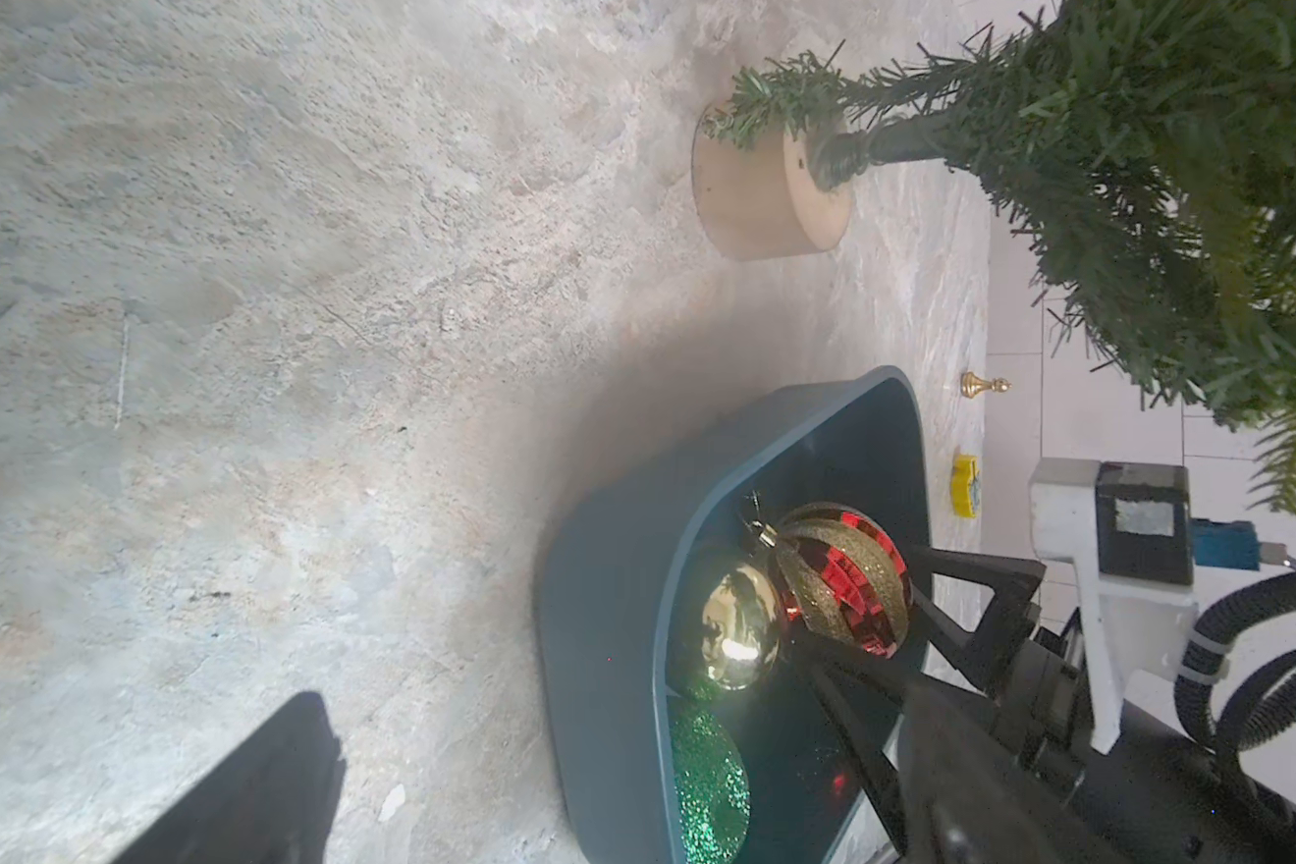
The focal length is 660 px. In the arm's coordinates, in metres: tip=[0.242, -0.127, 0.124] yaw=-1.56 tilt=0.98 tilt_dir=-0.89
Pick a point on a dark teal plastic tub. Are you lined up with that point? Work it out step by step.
Dark teal plastic tub: at (604, 628)
Where the gripper would land if lowered vertically: (285, 573)
Gap right in the image ~ 0.079 m
Gap up in the image ~ -0.025 m
Image right, in the arm's axes = (cos(yaw), sin(yaw)) = (cos(-1.56), sin(-1.56)) = (0.011, -1.000)
Image up, in the arm's axes = (-sin(yaw), cos(yaw)) = (1.000, 0.011)
Move = gap right * image right + gap up * image up = 0.079 * (0.011, -1.000) + (-0.025) * (1.000, 0.011) = (-0.024, -0.079) m
Goal = tip + move = (0.242, -0.127) + (-0.024, -0.079) = (0.218, -0.206) m
Length of the move = sqrt((-0.024)**2 + (-0.079)**2) = 0.083 m
Lined up (within 0.02 m)? 0.083 >= 0.02, so no
